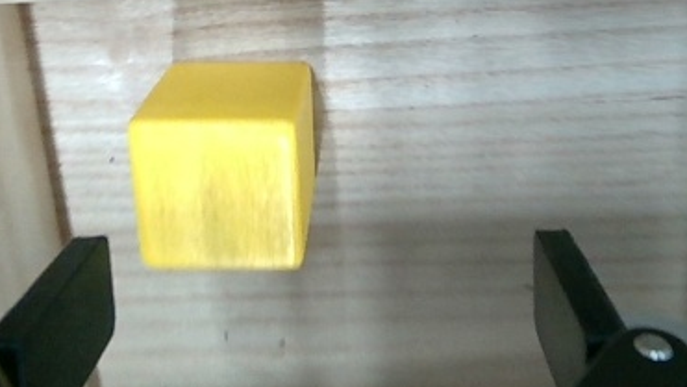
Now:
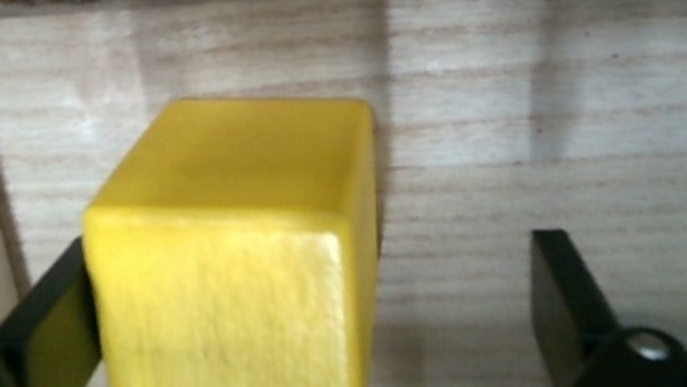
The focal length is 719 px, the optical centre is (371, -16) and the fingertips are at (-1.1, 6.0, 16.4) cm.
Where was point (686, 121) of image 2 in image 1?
[521, 80]
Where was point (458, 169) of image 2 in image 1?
[371, 112]
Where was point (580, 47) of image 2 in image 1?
[452, 29]
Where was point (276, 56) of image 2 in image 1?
[250, 32]
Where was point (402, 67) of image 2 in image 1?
[335, 41]
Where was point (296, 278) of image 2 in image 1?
[262, 162]
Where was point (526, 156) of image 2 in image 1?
[417, 103]
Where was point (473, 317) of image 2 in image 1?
[381, 218]
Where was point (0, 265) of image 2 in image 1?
[45, 180]
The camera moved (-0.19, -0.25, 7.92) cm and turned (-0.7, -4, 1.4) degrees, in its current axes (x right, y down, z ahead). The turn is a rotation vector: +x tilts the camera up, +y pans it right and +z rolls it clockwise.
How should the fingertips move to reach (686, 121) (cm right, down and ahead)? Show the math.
Same point in image 1: (521, 80)
Lens distortion: small
With the camera's turn undone = (521, 80) rotated by (0.7, 4, -1.4) degrees = (576, 68)
Parallax in x = 576 - 686 = -110 px
Pixels from centre = 576 - 371 = 205 px
Depth = (focal length * move right - pixels from centre * move ahead) / parallax = (719 * (-0.19) - 205 * 7.92) / (-110) = (-136.61 - 1623.6) / (-110) = -1760.21 / (-110) = 16.0 cm
Right of the camera = (x - centre x) * depth / focal length = (686 - 371) * 16.0 / 719 = 7.0 cm
Down from the camera = (y - centre y) * depth / focal length = (121 - (-16)) * 16.0 / 719 = 3.0 cm
Offset = (right, down, depth) - fingertips = (7.0, 3.0, 16.0) - (-1.1, 6.0, 16.4) = (8.1, -3.0, -0.4) cm
Would the fingertips close on that exact spot? no
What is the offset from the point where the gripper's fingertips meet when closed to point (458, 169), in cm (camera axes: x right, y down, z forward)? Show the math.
Same point in image 1: (371, 112)
Lens distortion: small
With the camera's turn undone = (371, 112) rotated by (0.7, 4, -1.4) degrees = (424, 103)
Parallax in y = 103 - 169 = -66 px
Pixels from centre = 103 - (-16) = 119 px
Depth = (focal length * move down - pixels from centre * move ahead) / parallax = (719 * (-0.25) - 119 * 7.92) / (-66) = (-179.75 - 942.48) / (-66) = -1122.23 / (-66) = 17.0 cm
Right of the camera = (x - centre x) * depth / focal length = (458 - 371) * 17.0 / 719 = 2.1 cm
Down from the camera = (y - centre y) * depth / focal length = (169 - (-16)) * 17.0 / 719 = 4.4 cm
Offset = (right, down, depth) - fingertips = (2.1, 4.4, 17.0) - (-1.1, 6.0, 16.4) = (3.2, -1.6, 0.6) cm
Would the fingertips close on that exact spot? maybe
